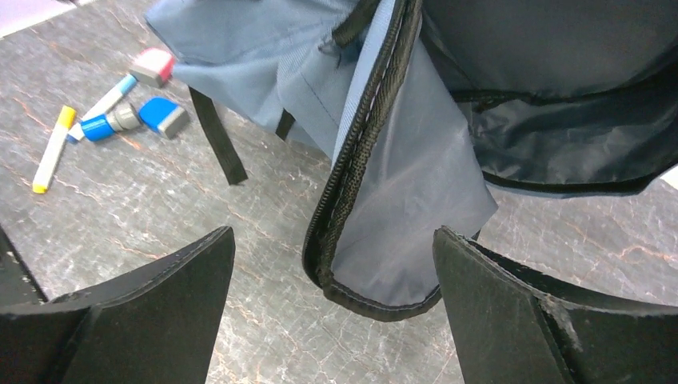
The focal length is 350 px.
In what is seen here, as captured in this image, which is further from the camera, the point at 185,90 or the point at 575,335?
the point at 185,90

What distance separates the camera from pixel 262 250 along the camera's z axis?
40.5 centimetres

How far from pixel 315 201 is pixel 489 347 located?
35.4 cm

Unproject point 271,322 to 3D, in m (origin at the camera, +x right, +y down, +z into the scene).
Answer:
(-0.071, 0.139, 0.371)

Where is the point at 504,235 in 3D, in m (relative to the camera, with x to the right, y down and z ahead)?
(0.216, 0.055, 0.446)

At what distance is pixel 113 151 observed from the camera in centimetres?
44.1

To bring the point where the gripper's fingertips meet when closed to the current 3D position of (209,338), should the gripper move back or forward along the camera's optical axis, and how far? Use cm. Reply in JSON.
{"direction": "back", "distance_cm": 3.1}

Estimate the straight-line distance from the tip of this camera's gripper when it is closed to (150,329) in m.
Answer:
0.082

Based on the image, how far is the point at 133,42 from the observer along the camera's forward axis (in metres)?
0.526

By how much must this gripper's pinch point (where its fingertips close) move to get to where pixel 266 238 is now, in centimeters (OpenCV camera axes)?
(-8.2, 3.7, 26.2)

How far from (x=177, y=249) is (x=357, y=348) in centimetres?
23.1

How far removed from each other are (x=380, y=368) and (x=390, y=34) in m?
0.338

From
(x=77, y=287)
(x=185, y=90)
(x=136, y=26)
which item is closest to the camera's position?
(x=77, y=287)

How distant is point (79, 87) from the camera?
0.480 metres

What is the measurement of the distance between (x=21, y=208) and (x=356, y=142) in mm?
454

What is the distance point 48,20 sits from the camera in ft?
1.733

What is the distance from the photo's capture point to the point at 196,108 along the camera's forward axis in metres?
0.480

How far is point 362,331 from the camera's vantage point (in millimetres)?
377

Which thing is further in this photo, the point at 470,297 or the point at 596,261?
the point at 596,261

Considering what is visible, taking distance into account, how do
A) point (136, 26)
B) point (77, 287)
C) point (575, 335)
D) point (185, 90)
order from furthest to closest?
point (136, 26), point (185, 90), point (77, 287), point (575, 335)

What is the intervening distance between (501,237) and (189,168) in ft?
1.347

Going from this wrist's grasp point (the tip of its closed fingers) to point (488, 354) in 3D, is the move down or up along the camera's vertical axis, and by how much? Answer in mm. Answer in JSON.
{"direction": "down", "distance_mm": 28}

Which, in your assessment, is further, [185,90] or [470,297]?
[185,90]

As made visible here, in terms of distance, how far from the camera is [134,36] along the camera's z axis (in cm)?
53.2

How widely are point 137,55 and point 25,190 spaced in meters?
0.241

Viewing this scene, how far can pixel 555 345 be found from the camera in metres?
0.066

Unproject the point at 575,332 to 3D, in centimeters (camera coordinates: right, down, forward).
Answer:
(4.2, 2.5, 6.1)
